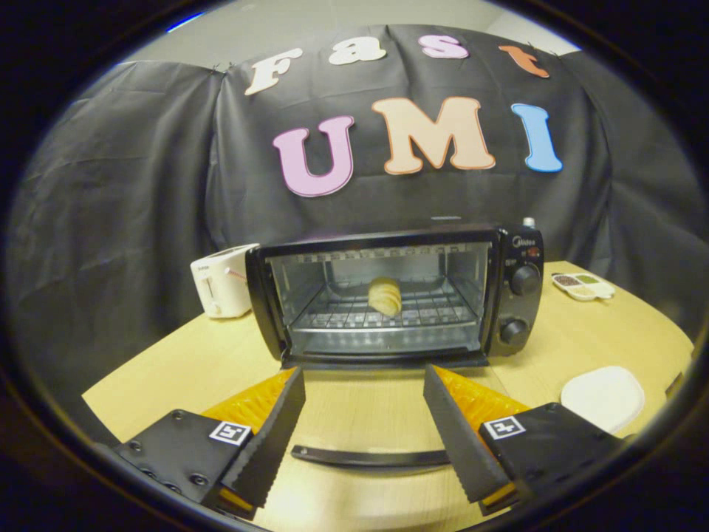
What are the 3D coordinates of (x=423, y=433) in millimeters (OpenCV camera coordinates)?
(71, 203, 189)

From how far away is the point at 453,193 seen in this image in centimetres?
67.0

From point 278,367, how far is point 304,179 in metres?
0.677

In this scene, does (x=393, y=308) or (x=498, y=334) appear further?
(x=393, y=308)

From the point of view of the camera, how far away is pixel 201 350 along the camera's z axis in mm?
383

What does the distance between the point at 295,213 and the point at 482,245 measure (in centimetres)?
69.2

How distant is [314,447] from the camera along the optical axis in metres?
0.186

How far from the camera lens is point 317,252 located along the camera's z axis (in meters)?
0.260

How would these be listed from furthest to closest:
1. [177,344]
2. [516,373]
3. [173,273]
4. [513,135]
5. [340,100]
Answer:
[173,273], [340,100], [513,135], [177,344], [516,373]

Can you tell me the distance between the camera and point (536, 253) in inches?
8.45

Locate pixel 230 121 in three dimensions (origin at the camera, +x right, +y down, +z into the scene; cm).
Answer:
(-53.9, -71.2, 74.6)

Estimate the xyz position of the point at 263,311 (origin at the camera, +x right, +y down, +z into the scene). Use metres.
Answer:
(-0.115, 0.064, 0.284)

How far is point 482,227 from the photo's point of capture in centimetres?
23.6

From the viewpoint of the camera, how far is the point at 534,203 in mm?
610

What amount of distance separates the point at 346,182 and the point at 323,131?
23.4 centimetres

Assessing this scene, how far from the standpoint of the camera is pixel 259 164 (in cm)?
77.9

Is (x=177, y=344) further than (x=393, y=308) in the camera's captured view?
Yes

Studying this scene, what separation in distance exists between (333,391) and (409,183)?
0.664 metres

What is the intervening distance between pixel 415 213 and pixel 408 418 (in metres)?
0.643

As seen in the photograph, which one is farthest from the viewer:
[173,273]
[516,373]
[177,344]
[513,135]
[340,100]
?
[173,273]

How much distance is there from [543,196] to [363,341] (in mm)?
776

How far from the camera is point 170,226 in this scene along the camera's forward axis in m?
0.715

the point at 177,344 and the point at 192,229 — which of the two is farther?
the point at 192,229
